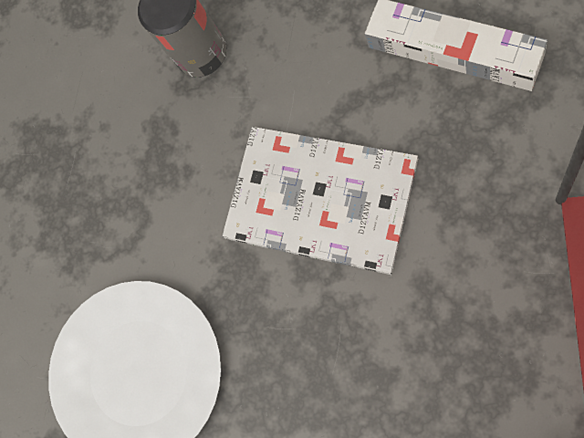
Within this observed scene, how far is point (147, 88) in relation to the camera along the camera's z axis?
0.976m

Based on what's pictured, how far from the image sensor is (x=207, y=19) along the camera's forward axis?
89.2cm

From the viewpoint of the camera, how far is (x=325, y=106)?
36.21 inches

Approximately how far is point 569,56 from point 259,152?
0.357m

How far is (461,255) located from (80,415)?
45.3 centimetres

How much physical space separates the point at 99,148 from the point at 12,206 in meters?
0.131

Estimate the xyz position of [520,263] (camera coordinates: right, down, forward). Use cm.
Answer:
(23.8, 4.6, 83.2)

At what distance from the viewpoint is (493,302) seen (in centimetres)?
82.9

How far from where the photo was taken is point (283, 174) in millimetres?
899

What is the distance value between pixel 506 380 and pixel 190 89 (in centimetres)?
49.2

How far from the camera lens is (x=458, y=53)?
86.0 centimetres

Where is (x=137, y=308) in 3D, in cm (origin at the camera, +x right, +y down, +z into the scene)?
(-17.5, 10.2, 90.2)

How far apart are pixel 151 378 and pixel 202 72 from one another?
36.0cm

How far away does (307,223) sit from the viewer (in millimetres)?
880

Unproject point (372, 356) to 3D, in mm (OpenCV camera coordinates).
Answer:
(85, 145, 843)

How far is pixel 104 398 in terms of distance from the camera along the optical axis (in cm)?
89.2

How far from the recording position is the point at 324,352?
855 millimetres

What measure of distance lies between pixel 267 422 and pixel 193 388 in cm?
8.9

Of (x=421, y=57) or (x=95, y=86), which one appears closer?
(x=421, y=57)
